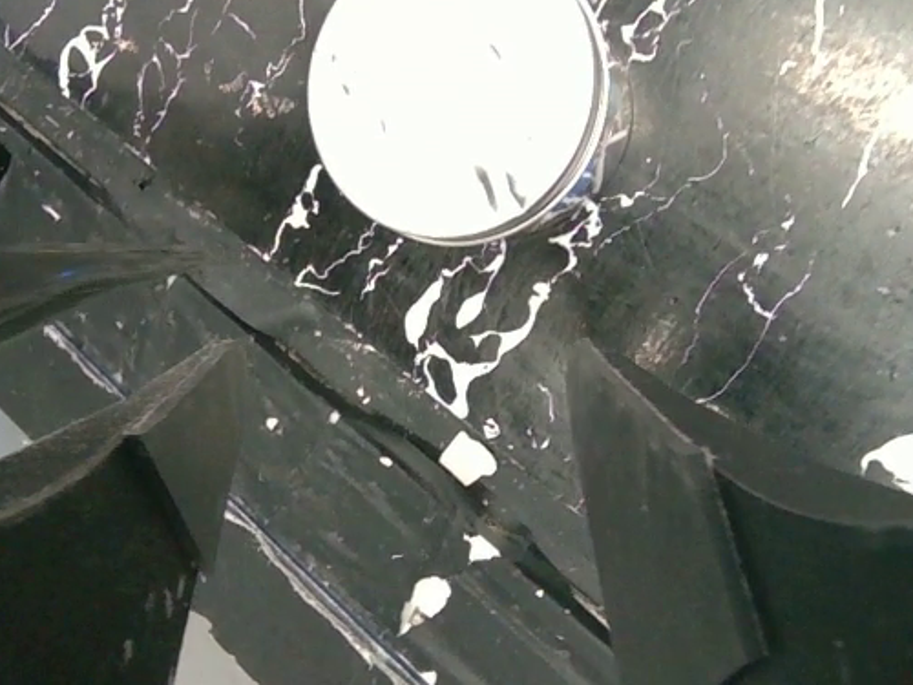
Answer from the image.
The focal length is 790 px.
If I'm looking through this camera, how far away is the round white lid? Write numbers in words.
Eight inches
From the wrist camera, does the round white lid show up left or right of the gripper?
Right
